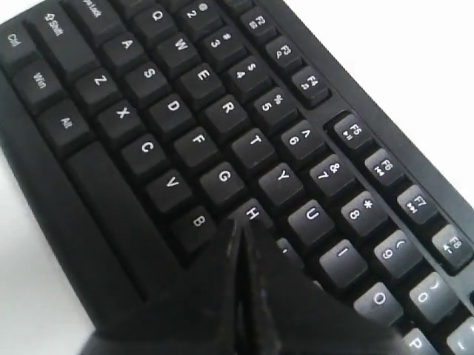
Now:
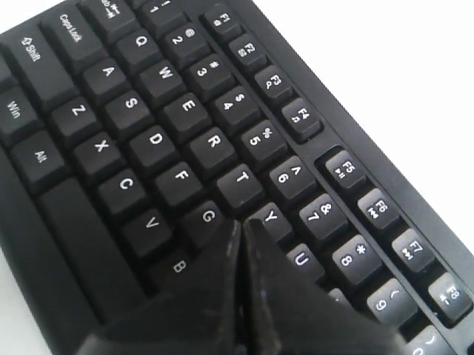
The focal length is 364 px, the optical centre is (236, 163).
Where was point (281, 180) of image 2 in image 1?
[291, 142]
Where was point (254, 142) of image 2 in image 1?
[266, 108]
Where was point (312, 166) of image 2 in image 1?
[321, 129]
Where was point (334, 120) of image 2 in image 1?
[341, 86]
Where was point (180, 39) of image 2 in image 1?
[194, 13]
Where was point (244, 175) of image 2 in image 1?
[257, 138]
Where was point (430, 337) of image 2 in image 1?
[434, 283]
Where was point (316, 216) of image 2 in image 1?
[326, 175]
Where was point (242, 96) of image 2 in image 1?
[254, 65]
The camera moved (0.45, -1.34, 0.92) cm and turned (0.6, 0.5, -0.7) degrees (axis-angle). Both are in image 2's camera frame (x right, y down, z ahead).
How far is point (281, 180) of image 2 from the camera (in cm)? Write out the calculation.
Same point in image 1: (291, 142)
Lens distortion: small
With the camera's turn undone = (291, 142) rotated by (-0.6, -0.5, 0.7) degrees = (288, 146)
Disparity in y = 146 - 180 = -34 px
Pixels from centre = 146 - 163 = -17 px
Depth = (focal length · move down - pixels from centre · move ahead) / disparity = (364 · (-1.34) - (-17) · 0.92) / (-34) = (-487.76 - (-15.64)) / (-34) = -472.12 / (-34) = 13.9 cm
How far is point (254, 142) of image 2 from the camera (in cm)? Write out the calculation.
Same point in image 1: (266, 108)
Lens distortion: small
With the camera's turn undone = (266, 108) rotated by (-0.6, -0.5, 0.7) degrees = (263, 112)
Disparity in y = 112 - 142 = -30 px
Pixels from centre = 112 - 163 = -51 px
Depth = (focal length · move down - pixels from centre · move ahead) / disparity = (364 · (-1.34) - (-51) · 0.92) / (-30) = (-487.76 - (-46.92)) / (-30) = -440.84 / (-30) = 14.7 cm
